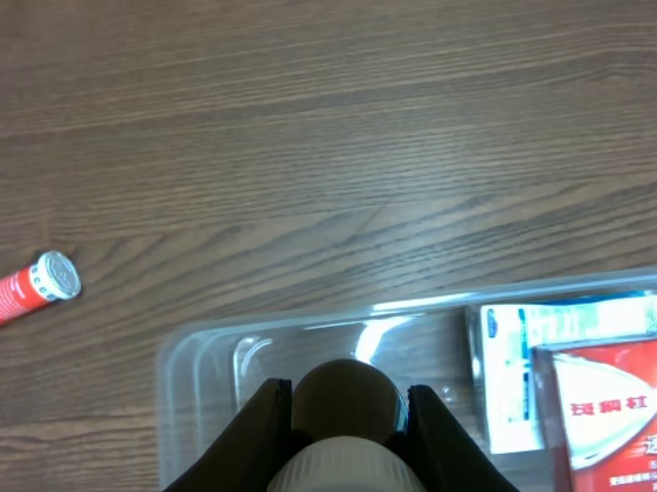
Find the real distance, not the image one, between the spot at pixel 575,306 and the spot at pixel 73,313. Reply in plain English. roughly 32.9cm
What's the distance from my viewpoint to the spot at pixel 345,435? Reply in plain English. Close to 7.8cm.
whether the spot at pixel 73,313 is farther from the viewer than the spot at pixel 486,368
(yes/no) Yes
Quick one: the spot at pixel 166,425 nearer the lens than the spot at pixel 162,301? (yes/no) Yes
